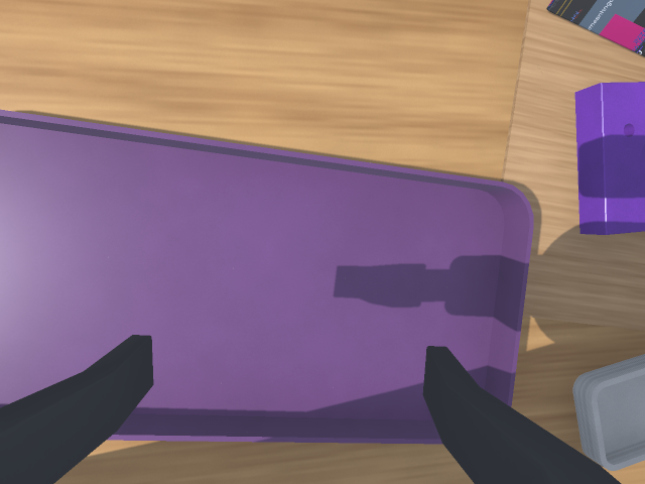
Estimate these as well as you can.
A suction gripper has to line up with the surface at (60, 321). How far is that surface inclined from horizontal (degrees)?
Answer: 0°
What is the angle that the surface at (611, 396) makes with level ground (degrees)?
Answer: 0°
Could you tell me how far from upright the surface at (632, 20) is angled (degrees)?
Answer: 47°
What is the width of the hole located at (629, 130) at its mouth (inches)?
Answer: 0.3 inches
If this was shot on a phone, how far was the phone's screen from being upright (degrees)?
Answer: 78°
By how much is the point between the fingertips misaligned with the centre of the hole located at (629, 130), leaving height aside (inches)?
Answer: 9.0 inches
